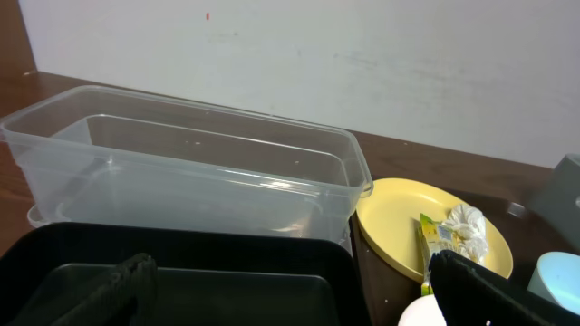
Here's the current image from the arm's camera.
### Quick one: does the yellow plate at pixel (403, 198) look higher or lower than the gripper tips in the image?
Higher.

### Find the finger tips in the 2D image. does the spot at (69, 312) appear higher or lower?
Lower.

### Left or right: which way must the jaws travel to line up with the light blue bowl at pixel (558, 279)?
Right.

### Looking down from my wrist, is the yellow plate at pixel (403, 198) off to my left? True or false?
False.

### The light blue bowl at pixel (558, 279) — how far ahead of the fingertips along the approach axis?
~15.4 centimeters.

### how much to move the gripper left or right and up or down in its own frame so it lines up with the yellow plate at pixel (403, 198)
Right: 16.0 centimeters, then down: 15.8 centimeters.

